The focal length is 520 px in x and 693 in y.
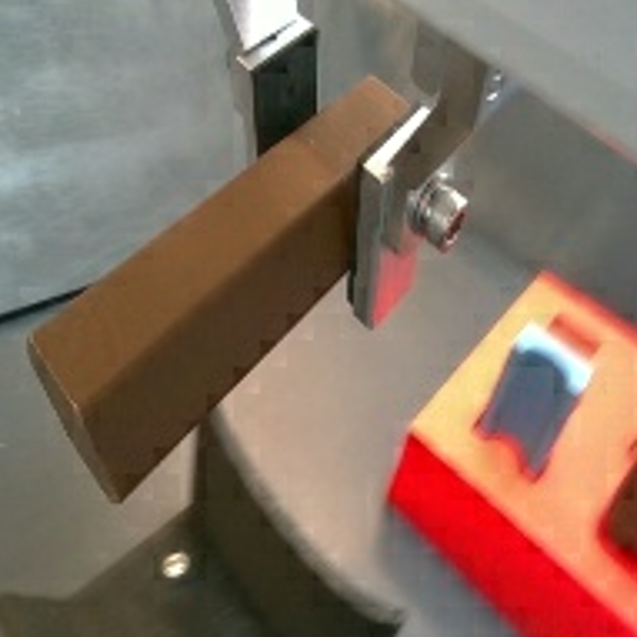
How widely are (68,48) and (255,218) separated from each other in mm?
358

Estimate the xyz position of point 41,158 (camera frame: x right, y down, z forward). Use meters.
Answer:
(-0.199, -0.086, 0.368)

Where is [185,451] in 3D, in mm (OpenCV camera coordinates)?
(-81, 61, 311)

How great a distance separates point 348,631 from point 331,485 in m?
0.11

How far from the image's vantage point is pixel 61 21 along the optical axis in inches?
15.55

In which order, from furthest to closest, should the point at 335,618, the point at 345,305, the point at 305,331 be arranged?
1. the point at 345,305
2. the point at 305,331
3. the point at 335,618

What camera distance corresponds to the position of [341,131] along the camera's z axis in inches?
5.30

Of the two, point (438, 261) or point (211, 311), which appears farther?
point (438, 261)

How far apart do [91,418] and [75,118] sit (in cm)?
35.2

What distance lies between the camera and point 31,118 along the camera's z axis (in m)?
0.37

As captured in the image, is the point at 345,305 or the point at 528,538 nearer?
the point at 528,538

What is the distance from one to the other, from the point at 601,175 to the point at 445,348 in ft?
0.71

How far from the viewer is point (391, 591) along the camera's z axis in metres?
0.28

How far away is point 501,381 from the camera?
0.960 feet

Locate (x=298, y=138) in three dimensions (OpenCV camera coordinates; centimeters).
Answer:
(-0.5, -3.4, 13.2)

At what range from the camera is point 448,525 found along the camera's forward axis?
0.30 m

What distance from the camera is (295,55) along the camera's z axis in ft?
0.46

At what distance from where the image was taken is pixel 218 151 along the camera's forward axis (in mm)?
471

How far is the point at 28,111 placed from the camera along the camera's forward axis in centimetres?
36.8

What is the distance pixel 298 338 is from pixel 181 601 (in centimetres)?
19.3

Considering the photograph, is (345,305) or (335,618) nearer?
(335,618)

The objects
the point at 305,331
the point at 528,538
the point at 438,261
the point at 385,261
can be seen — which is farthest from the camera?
the point at 438,261

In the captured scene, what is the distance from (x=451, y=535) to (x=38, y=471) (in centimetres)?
23.4
